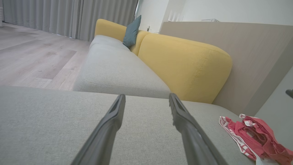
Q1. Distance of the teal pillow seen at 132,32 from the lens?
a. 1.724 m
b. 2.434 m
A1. a.

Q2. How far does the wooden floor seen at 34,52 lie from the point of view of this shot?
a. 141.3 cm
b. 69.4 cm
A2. a.

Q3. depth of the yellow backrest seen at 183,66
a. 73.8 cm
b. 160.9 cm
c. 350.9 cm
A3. a.

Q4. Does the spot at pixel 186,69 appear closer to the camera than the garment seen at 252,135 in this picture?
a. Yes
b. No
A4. b.

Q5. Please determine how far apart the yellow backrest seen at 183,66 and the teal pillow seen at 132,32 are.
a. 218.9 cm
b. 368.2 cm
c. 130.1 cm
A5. c.

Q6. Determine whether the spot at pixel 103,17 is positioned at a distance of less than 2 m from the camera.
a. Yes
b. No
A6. b.

